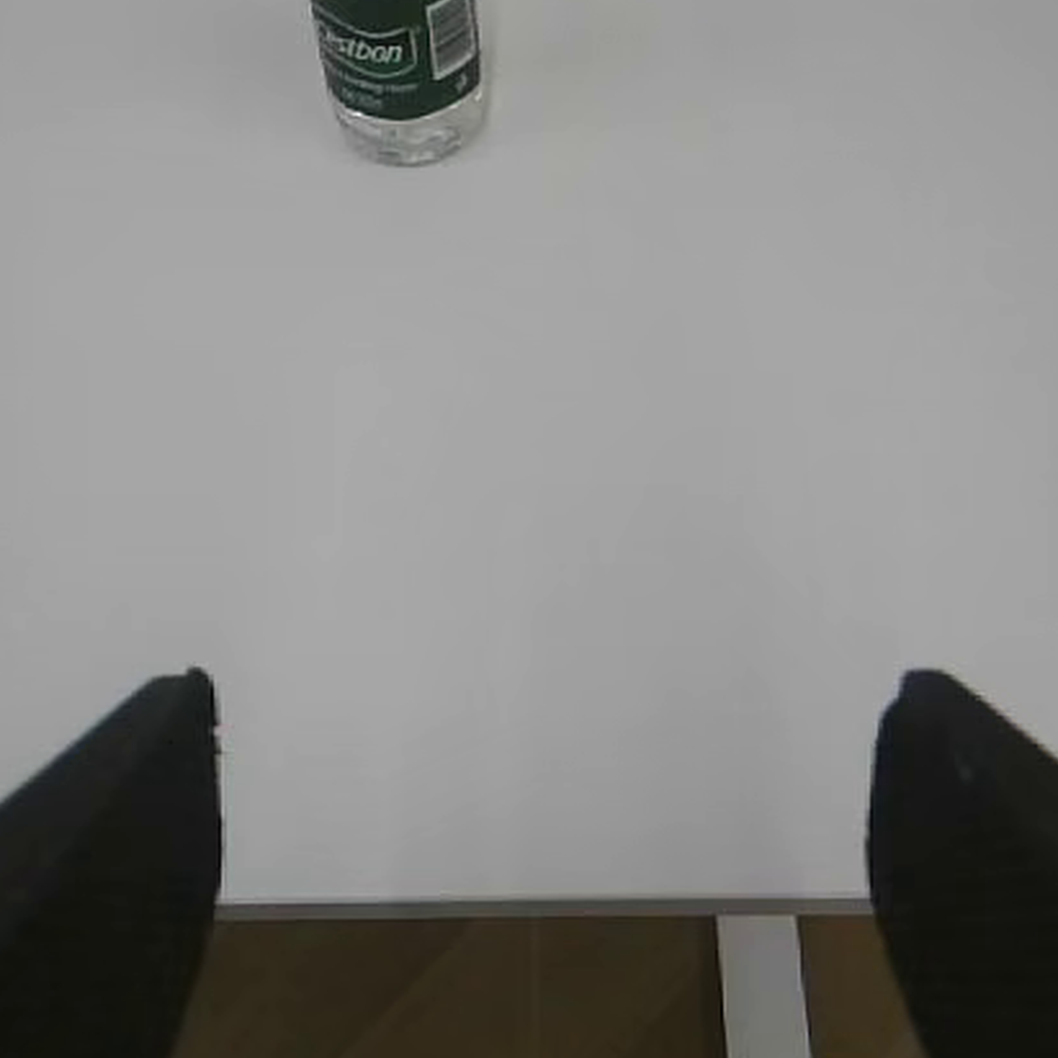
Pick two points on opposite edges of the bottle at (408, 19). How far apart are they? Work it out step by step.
Physical size ≈ 5.5 cm
Opposite edges: (315, 27), (477, 14)
Size in the image = √((477 − 315)² + (27 − 14)²) = 163 px
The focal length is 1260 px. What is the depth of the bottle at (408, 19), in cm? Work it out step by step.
Depth = focal length × physical size ÷ size in the image = 1260 × 5.5 ÷ 163 = 42.5 cm
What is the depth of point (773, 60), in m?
0.500
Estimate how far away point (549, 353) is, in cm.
41.9
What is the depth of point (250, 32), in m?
0.512
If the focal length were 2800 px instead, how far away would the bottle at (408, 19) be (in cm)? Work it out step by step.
Depth = focal length × physical size ÷ size in the image = 2800 × 5.5 ÷ 163 = 94.5 cm
